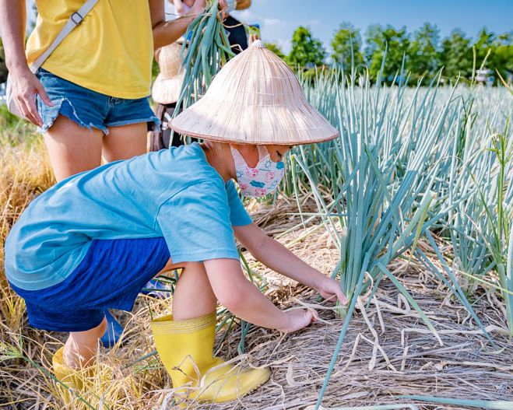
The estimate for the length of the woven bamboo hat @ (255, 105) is 0.34 metres.
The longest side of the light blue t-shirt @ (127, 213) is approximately 0.50 metres.
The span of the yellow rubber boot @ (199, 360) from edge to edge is 0.19 metres.
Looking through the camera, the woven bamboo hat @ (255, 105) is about 1.41 metres away.
